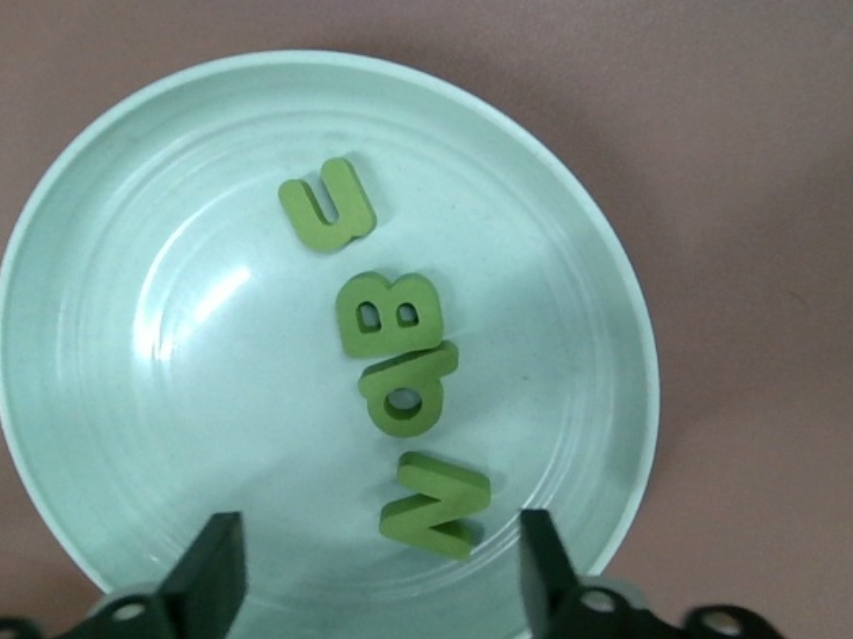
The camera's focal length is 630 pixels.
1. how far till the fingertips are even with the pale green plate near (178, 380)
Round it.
Still 0.05 meters.
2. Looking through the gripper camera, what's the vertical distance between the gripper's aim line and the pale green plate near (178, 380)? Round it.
That's 0.03 meters up, gripper frame.
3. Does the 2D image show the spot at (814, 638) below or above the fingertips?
In the 2D image, the spot at (814, 638) is below the fingertips.
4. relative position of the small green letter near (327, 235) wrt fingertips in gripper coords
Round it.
About 0.02 meters left, 0.08 meters up and 0.03 meters forward.
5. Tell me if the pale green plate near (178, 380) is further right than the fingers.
no
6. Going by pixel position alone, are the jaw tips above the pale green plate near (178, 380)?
No.
